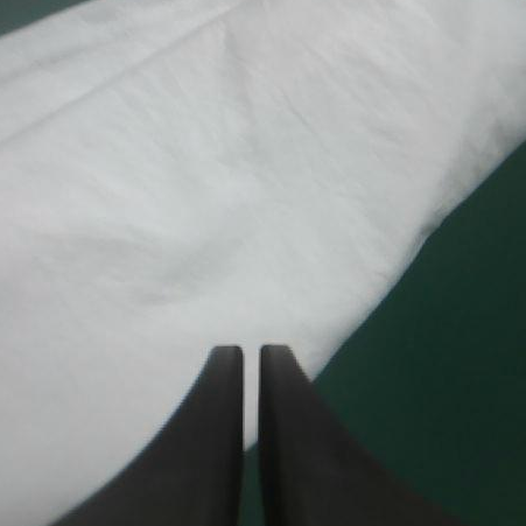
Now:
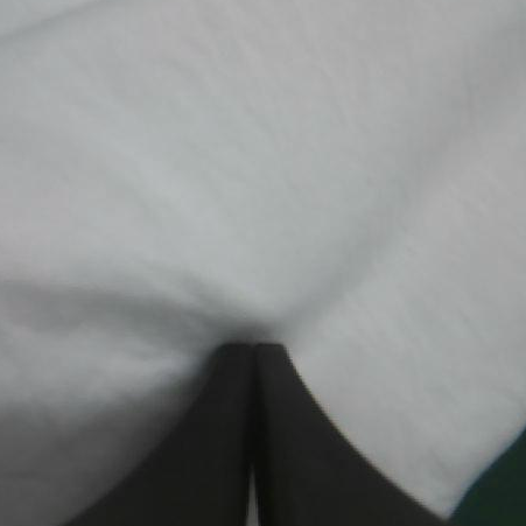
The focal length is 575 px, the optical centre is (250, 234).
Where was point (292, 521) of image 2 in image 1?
on the gripper
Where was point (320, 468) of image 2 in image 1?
on the gripper
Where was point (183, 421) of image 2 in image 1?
on the gripper
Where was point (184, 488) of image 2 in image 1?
on the gripper
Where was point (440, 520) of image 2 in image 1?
on the gripper
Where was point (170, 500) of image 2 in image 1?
on the gripper
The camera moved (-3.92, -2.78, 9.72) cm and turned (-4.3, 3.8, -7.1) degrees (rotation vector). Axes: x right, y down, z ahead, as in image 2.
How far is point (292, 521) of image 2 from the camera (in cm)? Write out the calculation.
Match in image 1: it moves with the camera, so can't triangulate
Depth by eye ≈ 6.2 cm
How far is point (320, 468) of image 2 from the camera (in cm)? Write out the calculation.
Match in image 1: it moves with the camera, so can't triangulate
Depth by eye ≈ 7.4 cm
